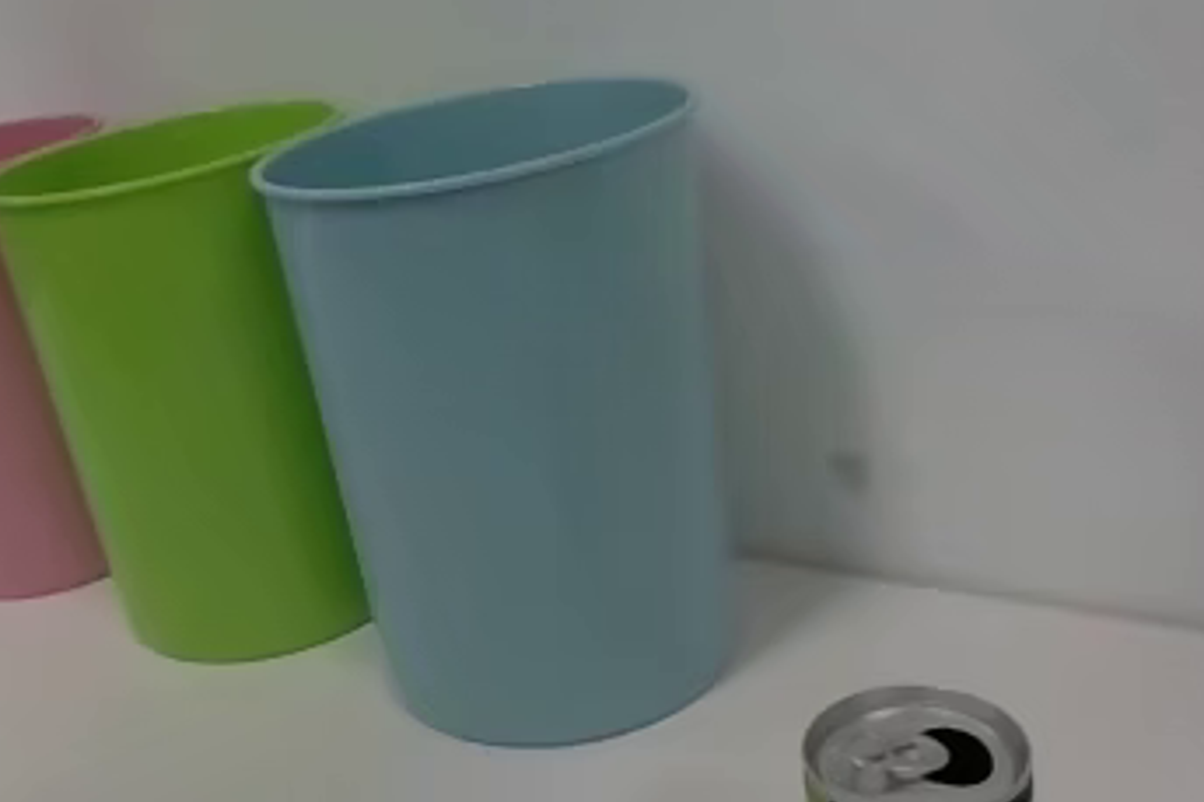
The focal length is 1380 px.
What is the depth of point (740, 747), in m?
0.514
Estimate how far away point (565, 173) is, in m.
0.444
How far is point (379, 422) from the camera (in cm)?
50.0
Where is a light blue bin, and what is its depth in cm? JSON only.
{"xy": [512, 362], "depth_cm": 47.0}
